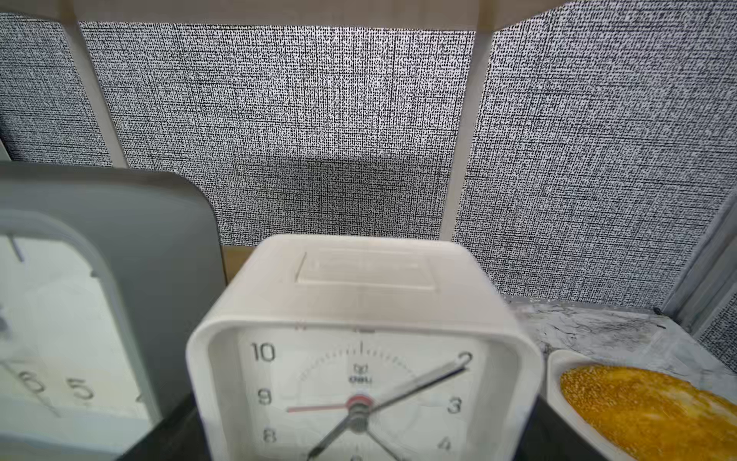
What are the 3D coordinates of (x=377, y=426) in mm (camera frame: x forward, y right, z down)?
(72, 5, 53)

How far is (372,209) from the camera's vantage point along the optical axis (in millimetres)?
434

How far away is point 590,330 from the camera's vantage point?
1.227 feet

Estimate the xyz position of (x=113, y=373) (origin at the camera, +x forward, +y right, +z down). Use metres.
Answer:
(0.092, -0.088, 0.050)

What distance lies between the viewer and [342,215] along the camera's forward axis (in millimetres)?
439

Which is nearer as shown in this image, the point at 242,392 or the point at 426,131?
the point at 242,392

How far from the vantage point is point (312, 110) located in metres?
0.388

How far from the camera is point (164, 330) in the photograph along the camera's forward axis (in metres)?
0.083

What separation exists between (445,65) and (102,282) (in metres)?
0.393

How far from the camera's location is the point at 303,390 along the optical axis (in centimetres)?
6.9

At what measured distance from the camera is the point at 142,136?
0.432 meters

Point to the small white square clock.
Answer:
(358, 303)

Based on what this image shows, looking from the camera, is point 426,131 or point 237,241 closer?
point 426,131

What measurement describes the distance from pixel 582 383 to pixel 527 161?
0.876 feet

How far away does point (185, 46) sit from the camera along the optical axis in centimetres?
37.4

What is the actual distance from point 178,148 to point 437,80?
421mm

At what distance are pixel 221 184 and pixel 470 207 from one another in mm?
417

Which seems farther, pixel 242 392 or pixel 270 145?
pixel 270 145
